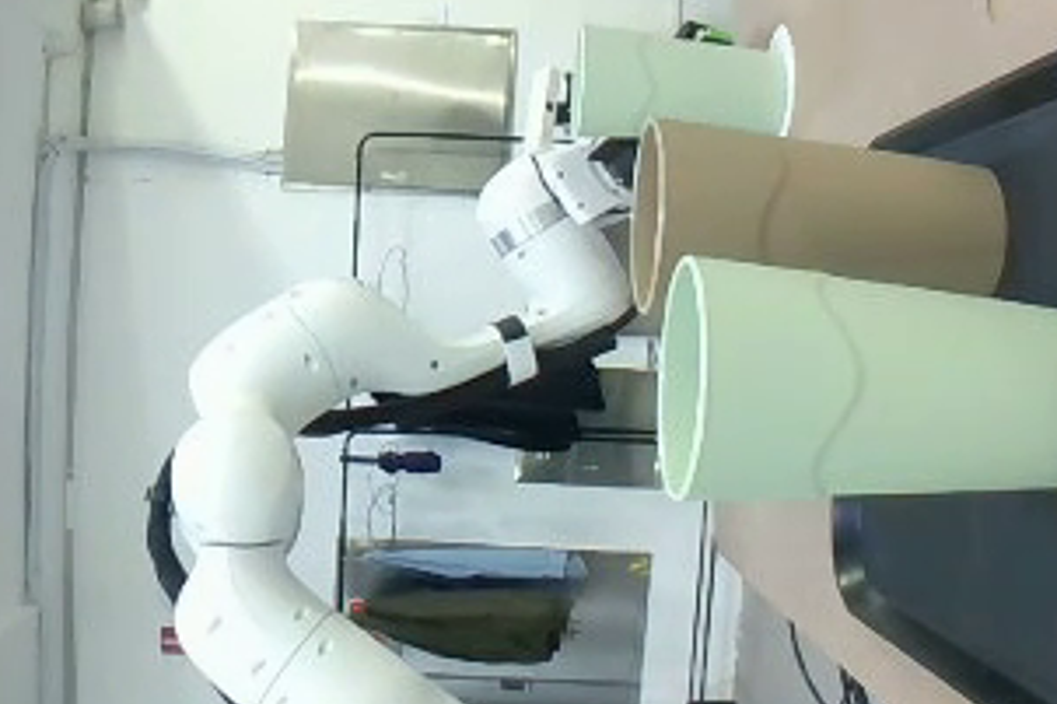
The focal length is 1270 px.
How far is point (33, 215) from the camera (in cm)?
419.4
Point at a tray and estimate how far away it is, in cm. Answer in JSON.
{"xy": [1002, 590], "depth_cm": 49.9}
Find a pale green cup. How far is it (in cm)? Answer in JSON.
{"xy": [806, 387], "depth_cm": 40.1}
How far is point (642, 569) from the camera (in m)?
4.238
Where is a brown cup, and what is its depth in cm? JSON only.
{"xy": [722, 194], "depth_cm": 50.2}
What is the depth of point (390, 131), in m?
4.420
